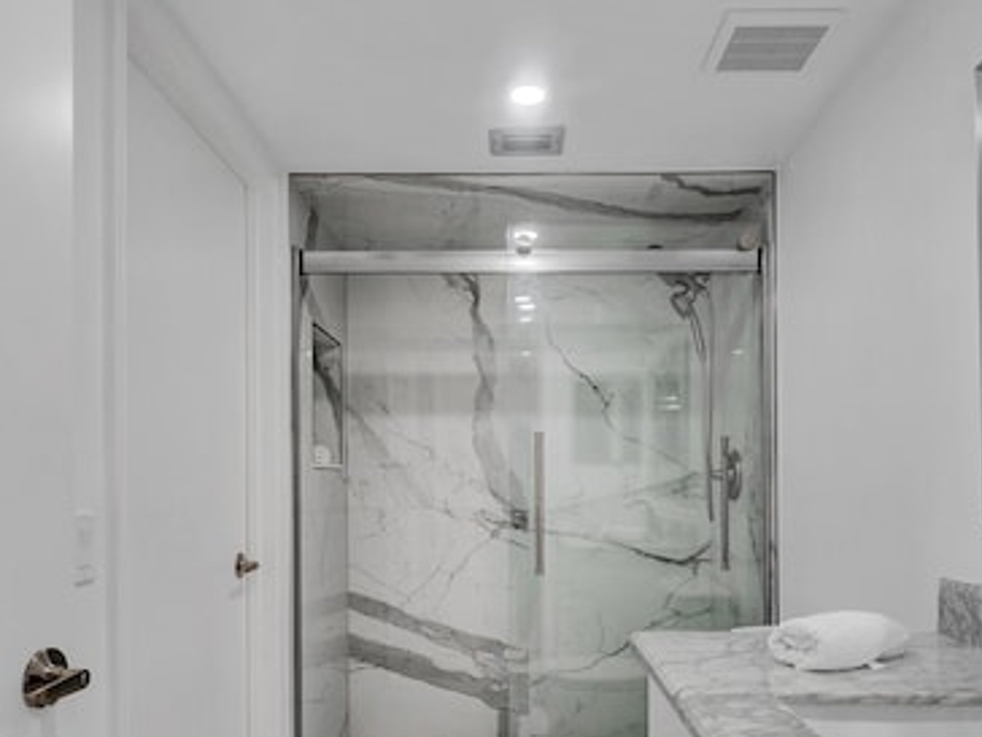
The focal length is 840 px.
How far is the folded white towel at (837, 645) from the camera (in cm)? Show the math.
Edge pixels: (766, 647), (909, 635)
Physical size ≈ 22.5 cm
Size in the image = √((909 - 766)² + (647 - 635)²) = 144 px
Depth = focal length × physical size / size in the image = 840 × 22.5 / 144 = 131.2 cm
